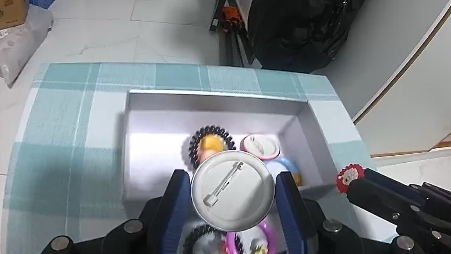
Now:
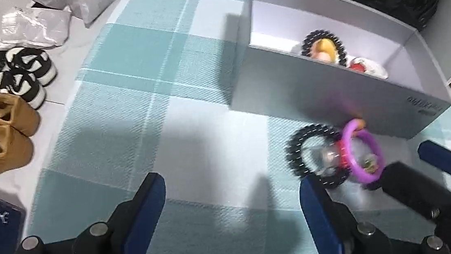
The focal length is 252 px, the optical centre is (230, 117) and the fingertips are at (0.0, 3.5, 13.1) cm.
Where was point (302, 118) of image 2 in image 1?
[192, 220]
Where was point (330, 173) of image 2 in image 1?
out of view
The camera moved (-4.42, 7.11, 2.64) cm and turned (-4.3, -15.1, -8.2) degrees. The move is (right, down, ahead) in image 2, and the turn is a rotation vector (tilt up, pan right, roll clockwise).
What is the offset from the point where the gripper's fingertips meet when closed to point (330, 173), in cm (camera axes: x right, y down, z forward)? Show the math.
Match in image 1: out of view, so can't triangulate
Depth ≈ 16.7 cm
Right of the camera ≈ 7.1 cm
Down from the camera ≈ 4.0 cm
From the fingertips = (right, down, depth) - fingertips = (7.1, 4.0, 16.7) - (0.0, 3.5, 13.1) = (7.1, 0.5, 3.6) cm
Is that point where the fingertips would close? no
